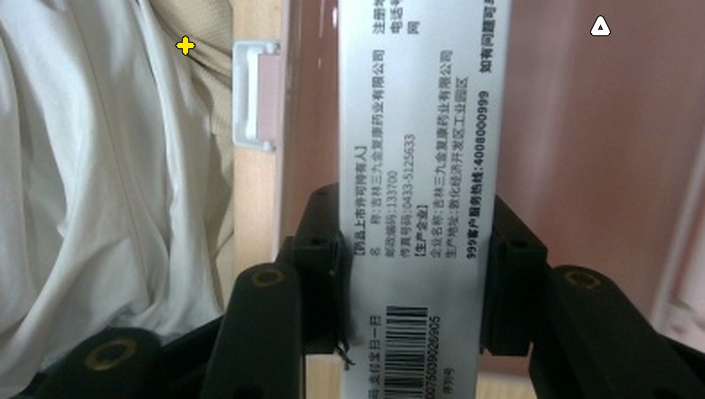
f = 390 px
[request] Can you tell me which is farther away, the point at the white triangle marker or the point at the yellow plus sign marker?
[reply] The point at the yellow plus sign marker.
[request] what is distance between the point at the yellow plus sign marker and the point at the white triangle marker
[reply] 11.0 in.
